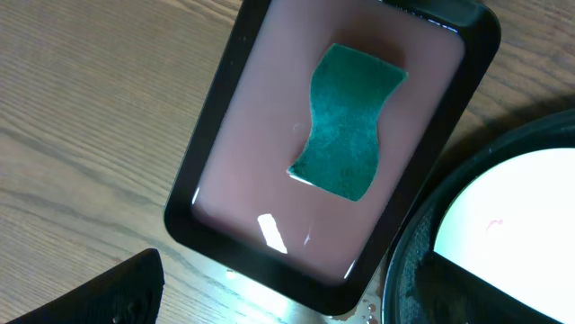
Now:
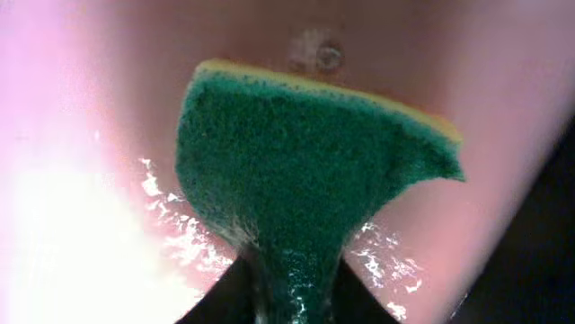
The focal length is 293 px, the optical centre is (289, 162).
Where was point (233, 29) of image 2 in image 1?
[338, 32]
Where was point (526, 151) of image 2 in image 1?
[435, 88]
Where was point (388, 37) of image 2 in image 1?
[385, 41]
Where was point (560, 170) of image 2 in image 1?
[448, 96]
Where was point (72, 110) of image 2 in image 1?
[283, 50]
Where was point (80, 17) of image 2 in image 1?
[296, 24]
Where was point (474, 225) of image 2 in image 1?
[417, 118]
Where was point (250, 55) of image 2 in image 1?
[342, 39]
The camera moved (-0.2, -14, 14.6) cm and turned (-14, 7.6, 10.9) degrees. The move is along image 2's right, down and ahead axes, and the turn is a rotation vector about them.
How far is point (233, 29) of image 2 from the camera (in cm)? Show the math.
In image 1: (338, 32)
Lens distortion: small
Corrected for the turn = (338, 32) rotated by (14, -7.6, -10.9) degrees = (267, -69)
Shift in y = -69 - 29 = -98 px
Pixels from centre = -69 - 162 = -231 px
Depth = (focal length × move down - pixels from centre × move ahead) / shift = (293 × (-14) - (-231) × 14.6) / (-98) = (-4102 - (-3372.6)) / (-98) = -729.4 / (-98) = 7.4 cm
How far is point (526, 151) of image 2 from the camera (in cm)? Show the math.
In image 1: (435, 88)
Lens distortion: small
Corrected for the turn = (435, 88) rotated by (14, -7.6, -10.9) degrees = (378, -13)
Shift in y = -13 - 151 = -164 px
Pixels from centre = -13 - 162 = -175 px
Depth = (focal length × move down - pixels from centre × move ahead) / shift = (293 × (-14) - (-175) × 14.6) / (-164) = (-4102 - (-2555)) / (-164) = -1547 / (-164) = 9.4 cm
